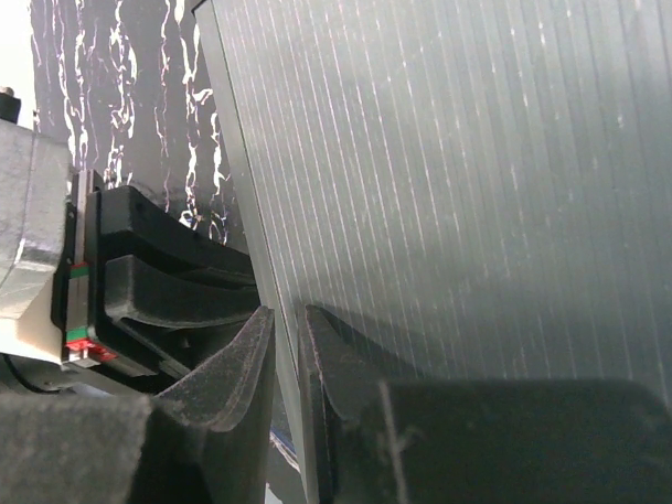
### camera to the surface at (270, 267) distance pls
Approximately 16.6 cm

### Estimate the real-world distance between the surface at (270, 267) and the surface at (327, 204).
Approximately 3.8 cm

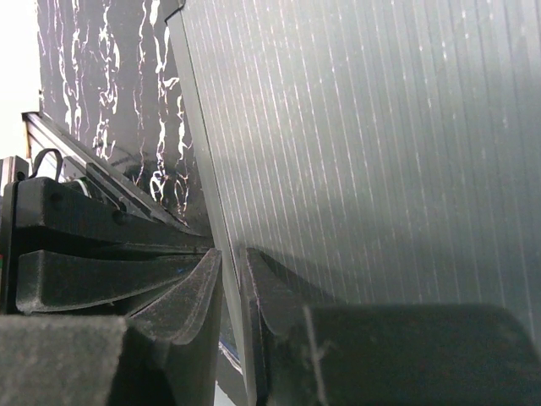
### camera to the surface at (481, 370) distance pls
Approximately 3.2 cm

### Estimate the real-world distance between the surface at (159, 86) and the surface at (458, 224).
Approximately 31.6 cm

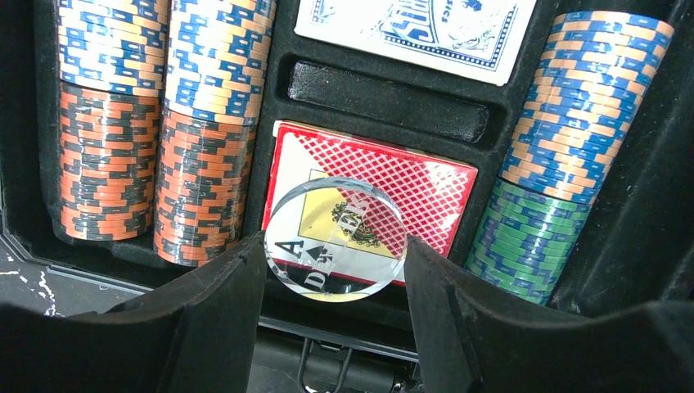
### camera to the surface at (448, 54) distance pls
Approximately 14.4 cm

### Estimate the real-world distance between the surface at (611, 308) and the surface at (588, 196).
Approximately 8.3 cm

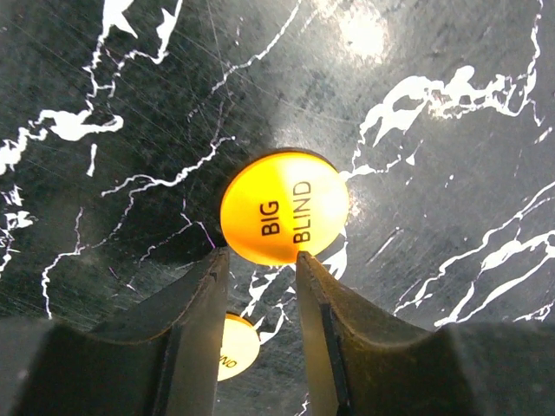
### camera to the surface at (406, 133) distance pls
Approximately 13.6 cm

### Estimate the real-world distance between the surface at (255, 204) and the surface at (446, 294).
Approximately 12.1 cm

